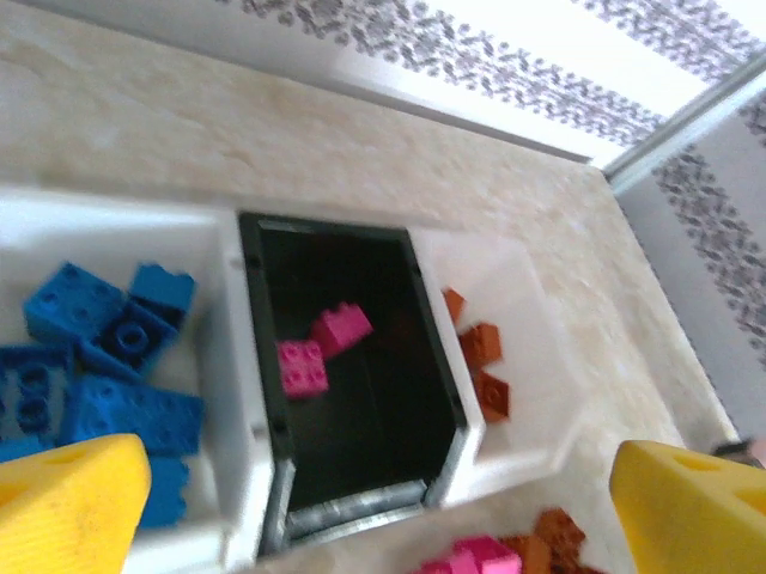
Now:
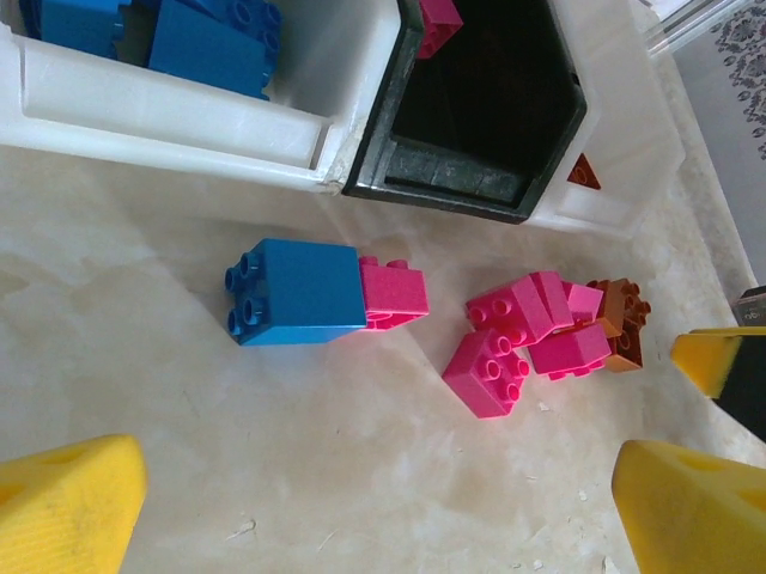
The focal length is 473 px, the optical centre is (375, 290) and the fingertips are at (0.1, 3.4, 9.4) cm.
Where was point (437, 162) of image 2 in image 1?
[335, 509]
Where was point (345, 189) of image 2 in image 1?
[255, 560]
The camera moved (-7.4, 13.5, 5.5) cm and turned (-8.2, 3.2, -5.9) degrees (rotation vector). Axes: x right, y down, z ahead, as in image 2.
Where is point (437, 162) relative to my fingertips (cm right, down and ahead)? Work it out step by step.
In image 1: (335, 509)
Lens distortion: small
With the camera's turn undone = (335, 509) rotated by (8.2, -3.2, 5.9) degrees = (293, 427)
Shift in y = 427 - 162 = 265 px
Pixels from centre = 427 - 290 = 137 px
Depth = (focal length · move down - pixels from centre · move ahead) / shift = (473 · 13.5 - 137 · 5.5) / 265 = (6385.5 - 753.5) / 265 = 5632 / 265 = 21.3 cm
Right of the camera = (x - centre x) · depth / focal length = (437 - 375) · 21.3 / 473 = 2.8 cm
Down from the camera = (y - centre y) · depth / focal length = (162 - 290) · 21.3 / 473 = -5.8 cm
Offset = (right, down, depth) - fingertips = (2.8, -5.8, 21.3) - (0.1, 3.4, 9.4) = (2.7, -9.2, 11.9) cm
Between the fingers? no
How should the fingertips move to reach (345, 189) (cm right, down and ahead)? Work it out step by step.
In image 1: (255, 560)
Lens distortion: small
With the camera's turn undone = (255, 560) rotated by (8.2, -3.2, 5.9) degrees = (213, 466)
Shift in y = 466 - 189 = 277 px
Pixels from centre = 466 - 290 = 176 px
Depth = (focal length · move down - pixels from centre · move ahead) / shift = (473 · 13.5 - 176 · 5.5) / 277 = (6385.5 - 968) / 277 = 5417.5 / 277 = 19.6 cm
Right of the camera = (x - centre x) · depth / focal length = (345 - 375) · 19.6 / 473 = -1.2 cm
Down from the camera = (y - centre y) · depth / focal length = (189 - 290) · 19.6 / 473 = -4.2 cm
Offset = (right, down, depth) - fingertips = (-1.2, -4.2, 19.6) - (0.1, 3.4, 9.4) = (-1.3, -7.6, 10.2) cm
Between the fingers? no
